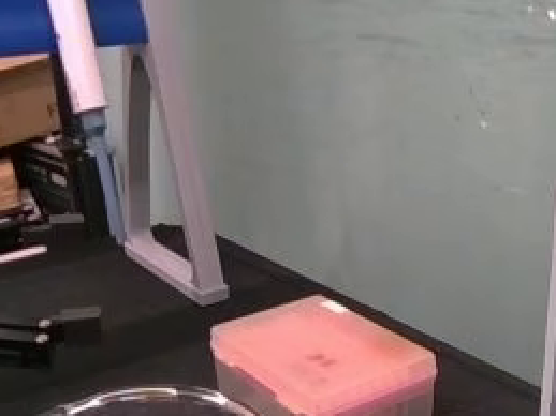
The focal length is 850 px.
1. Is the point at (170,121) more than 30 centimeters from where the picture was taken? Write 1 for yes and 0 for no.
1
2. what's the real distance the point at (396,324) to the point at (419,363)
Give it in centimetres.
About 16.5 centimeters apart.
3. Out of the point at (168,65) and the point at (295,387), which one is the farther away?
That would be the point at (168,65).
4. What's the camera depth reading for the point at (419,363)? Give it in centimetres.
Looks like 45.9 centimeters.
5. Can you tell how far the point at (396,324) is from the camera? Give it in centimetres.
About 62.4 centimeters.
6. What's the range from the camera to the point at (449,73)? Give it in centimetres.
Around 93.4 centimeters.
7. From where this photo was taken, how far away is the point at (514,316)? Give it in centimetres.
About 91.8 centimeters.
8. How long would a straight line from the point at (449,73) to the point at (170,121) be? Give it in centimetres.
It's about 37.8 centimeters.
